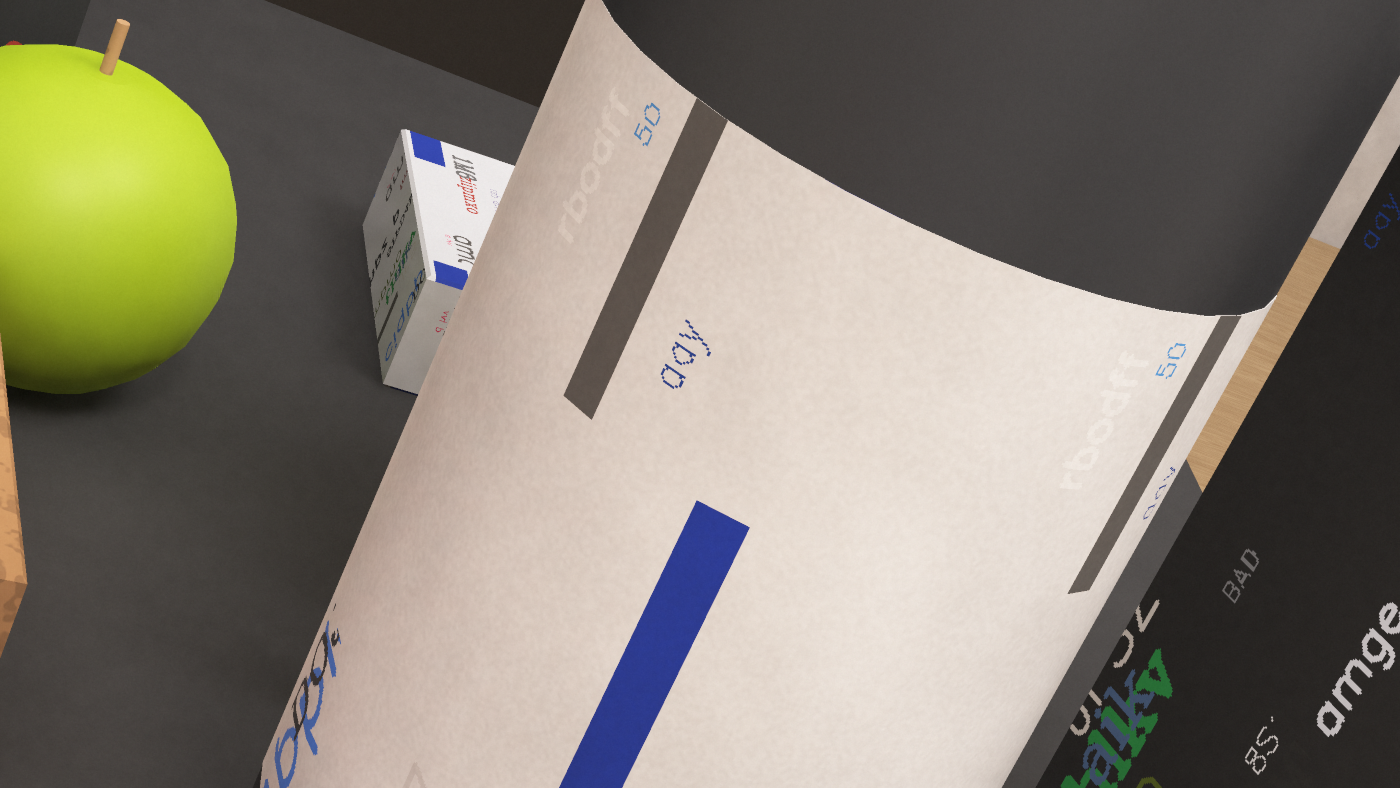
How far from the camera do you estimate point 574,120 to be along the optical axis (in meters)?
0.290

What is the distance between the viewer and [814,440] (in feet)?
0.905

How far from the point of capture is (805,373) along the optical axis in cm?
27.4

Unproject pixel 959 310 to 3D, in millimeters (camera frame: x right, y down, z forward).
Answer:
(27, -9, 269)

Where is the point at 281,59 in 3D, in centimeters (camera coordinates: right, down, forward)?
(-11.3, -9.1, 70.5)

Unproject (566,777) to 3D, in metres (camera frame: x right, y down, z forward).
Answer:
(-0.015, 0.044, 0.295)

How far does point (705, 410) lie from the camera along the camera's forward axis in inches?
10.96

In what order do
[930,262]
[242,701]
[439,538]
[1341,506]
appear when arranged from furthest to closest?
[242,701] → [1341,506] → [439,538] → [930,262]

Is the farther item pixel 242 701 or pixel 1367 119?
pixel 242 701

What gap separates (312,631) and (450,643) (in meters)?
0.160

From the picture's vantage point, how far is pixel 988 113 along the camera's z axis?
10.29 inches

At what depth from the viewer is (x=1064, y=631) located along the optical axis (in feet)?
0.993

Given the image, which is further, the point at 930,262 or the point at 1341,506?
the point at 1341,506

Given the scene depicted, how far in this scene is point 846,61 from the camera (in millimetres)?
264

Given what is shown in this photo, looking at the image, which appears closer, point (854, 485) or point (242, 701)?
point (854, 485)

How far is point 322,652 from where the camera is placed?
12.84 inches

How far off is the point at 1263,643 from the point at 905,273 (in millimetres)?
104

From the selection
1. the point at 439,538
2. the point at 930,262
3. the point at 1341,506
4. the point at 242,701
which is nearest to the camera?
the point at 930,262

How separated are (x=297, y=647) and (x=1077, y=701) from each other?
0.187m

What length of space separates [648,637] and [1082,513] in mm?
50

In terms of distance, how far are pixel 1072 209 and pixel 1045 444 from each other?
28mm

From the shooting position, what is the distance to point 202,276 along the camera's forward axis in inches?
18.62
